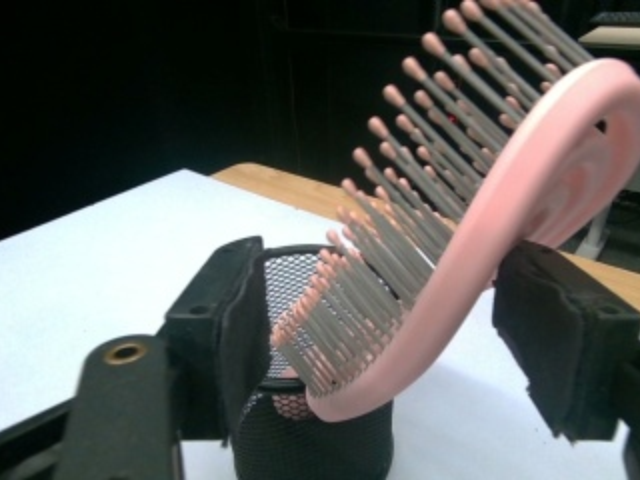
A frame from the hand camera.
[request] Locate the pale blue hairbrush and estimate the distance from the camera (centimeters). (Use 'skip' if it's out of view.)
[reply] skip
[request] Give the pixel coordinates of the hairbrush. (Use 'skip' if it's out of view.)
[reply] (521, 171)
